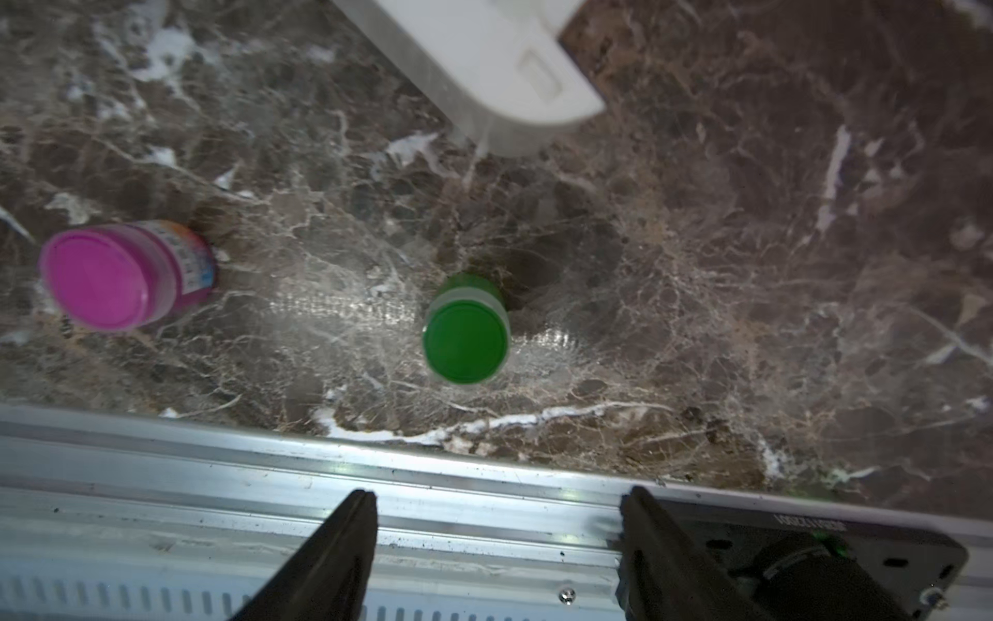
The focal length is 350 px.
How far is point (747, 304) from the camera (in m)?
0.161
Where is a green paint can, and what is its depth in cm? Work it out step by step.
Position in the image: (467, 324)
Endpoints: (423, 329), (509, 329)
Span in the image = 509 - 423 = 86 px
Physical span ~ 3.0 cm
Distance = focal length * physical span / span in the image = 350 * 3.0 / 86 = 12.2 cm
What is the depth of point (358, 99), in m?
0.131
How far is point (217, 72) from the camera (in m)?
0.127
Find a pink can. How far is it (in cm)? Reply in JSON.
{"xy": [119, 272], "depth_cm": 11.4}
